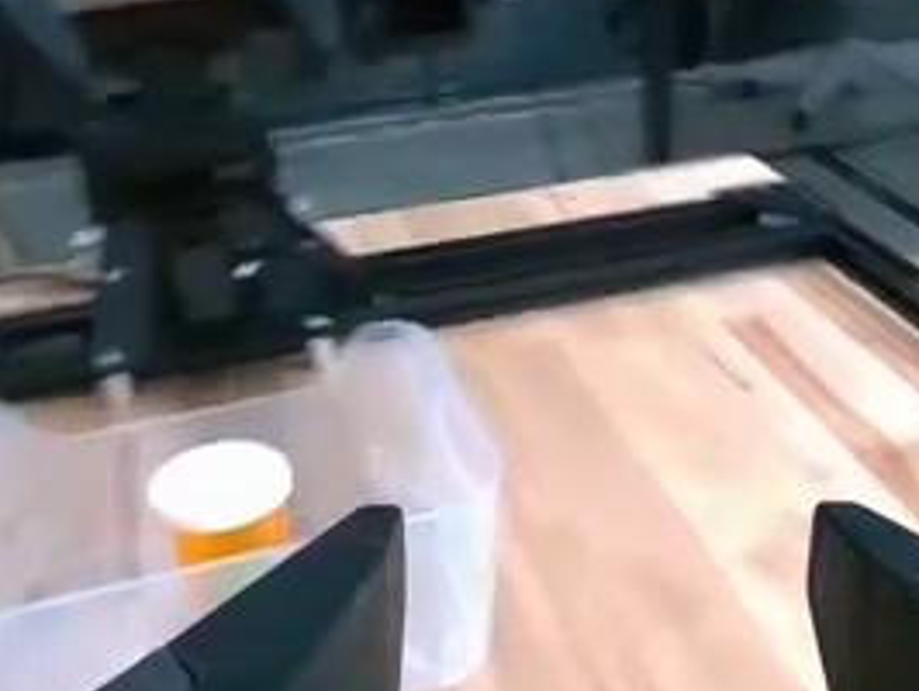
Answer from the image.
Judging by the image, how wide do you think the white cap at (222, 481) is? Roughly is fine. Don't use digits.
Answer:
Two inches
